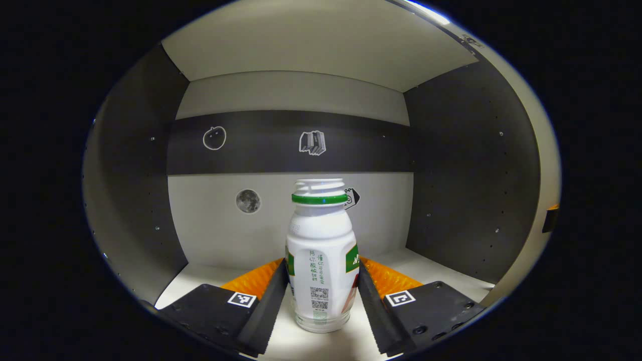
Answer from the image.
Distance of the white bottle @ x=321, y=260 from the lens, in cm? Digits only.

9.0

Estimate the camera's range to the spot at x=430, y=177. In cm, please. Digits only.

26.5

Quick one: depth of the back wall @ x=311, y=143, in cm? Digits only.

24.8

